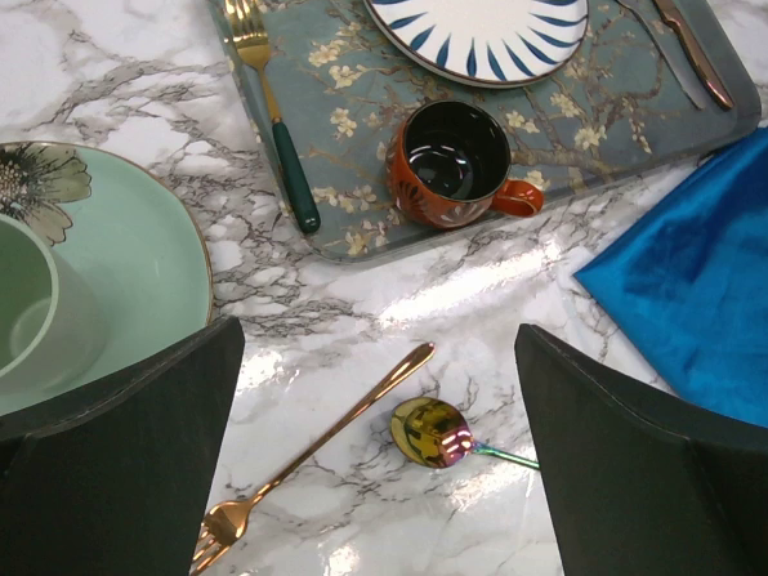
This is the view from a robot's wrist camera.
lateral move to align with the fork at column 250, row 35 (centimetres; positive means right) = -10.1
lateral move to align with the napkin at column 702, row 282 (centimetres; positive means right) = +25.7
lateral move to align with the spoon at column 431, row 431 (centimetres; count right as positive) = +2.8
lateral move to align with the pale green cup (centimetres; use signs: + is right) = -13.5
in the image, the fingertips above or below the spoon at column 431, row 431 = above
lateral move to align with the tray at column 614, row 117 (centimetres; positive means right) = +19.5
